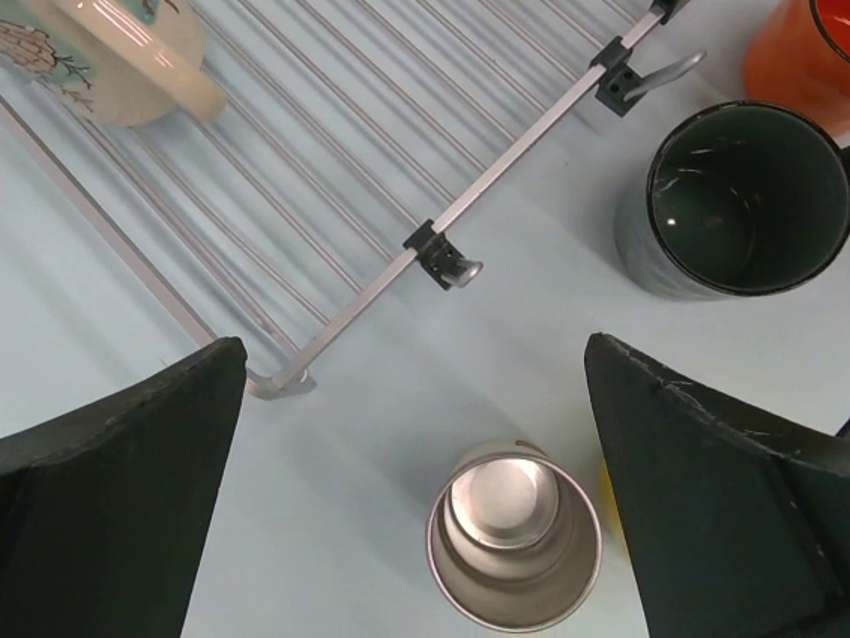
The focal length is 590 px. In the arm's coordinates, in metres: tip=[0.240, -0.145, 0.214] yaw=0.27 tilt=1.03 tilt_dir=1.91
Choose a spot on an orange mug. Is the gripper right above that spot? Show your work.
Orange mug: at (822, 60)
Going straight down, the gripper lands at: (456, 362)
Error right in the picture: about 0.181 m
Error up in the picture: about 0.141 m
Picture right, in the arm's axes = (cos(yaw), sin(yaw)) = (cos(0.27), sin(0.27)) = (0.964, 0.267)
Picture up, in the arm's axes = (-sin(yaw), cos(yaw)) = (-0.267, 0.964)
Move = error right * picture right + error up * picture up = 0.181 * (0.964, 0.267) + 0.141 * (-0.267, 0.964) = (0.137, 0.184) m
New position = tip + move = (0.240, -0.145) + (0.137, 0.184) = (0.377, 0.039) m
Length of the move = sqrt(0.137^2 + 0.184^2) = 0.229 m
Lined up (within 0.02 m)? 0.229 >= 0.02, so no
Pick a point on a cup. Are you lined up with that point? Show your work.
Cup: at (741, 209)
Going straight down, the gripper lands at: (456, 362)
Error right in the picture: about 0.165 m
Error up in the picture: about 0.085 m
Picture right, in the arm's axes = (cos(yaw), sin(yaw)) = (cos(0.27), sin(0.27)) = (0.964, 0.267)
Picture up, in the arm's axes = (-sin(yaw), cos(yaw)) = (-0.267, 0.964)
Move = error right * picture right + error up * picture up = 0.165 * (0.964, 0.267) + 0.085 * (-0.267, 0.964) = (0.136, 0.126) m
New position = tip + move = (0.240, -0.145) + (0.136, 0.126) = (0.376, -0.019) m
Length of the move = sqrt(0.136^2 + 0.126^2) = 0.185 m
Lined up (within 0.02 m)? 0.185 >= 0.02, so no
